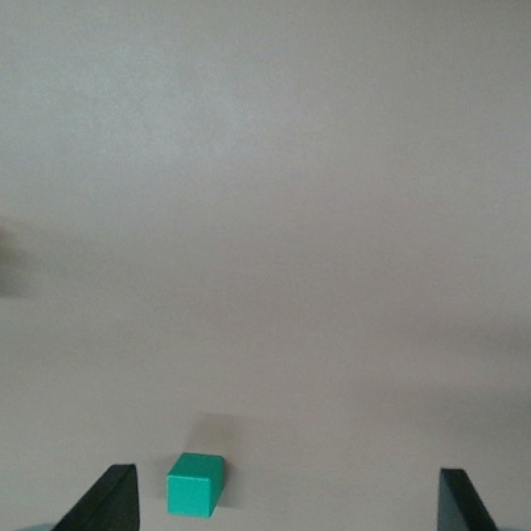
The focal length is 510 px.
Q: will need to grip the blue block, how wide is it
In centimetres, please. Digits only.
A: 6.1
